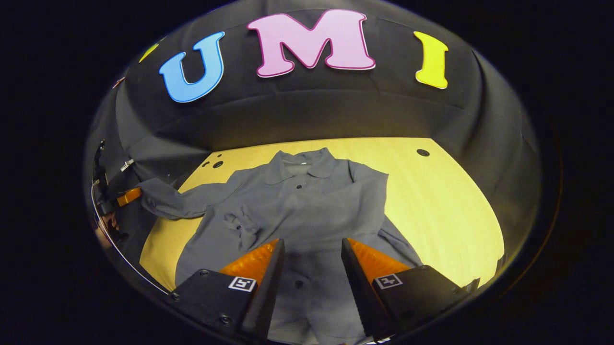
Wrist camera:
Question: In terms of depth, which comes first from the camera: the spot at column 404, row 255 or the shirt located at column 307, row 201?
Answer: The spot at column 404, row 255.

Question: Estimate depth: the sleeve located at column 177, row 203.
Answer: Approx. 15.6 inches.

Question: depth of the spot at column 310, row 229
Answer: Approx. 11.5 inches.

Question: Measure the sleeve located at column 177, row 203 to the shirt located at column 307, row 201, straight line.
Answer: Approx. 18.5 inches.

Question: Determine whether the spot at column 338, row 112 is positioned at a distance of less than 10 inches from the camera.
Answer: No.

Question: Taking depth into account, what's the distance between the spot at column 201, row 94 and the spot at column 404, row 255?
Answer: Approx. 30.4 inches.

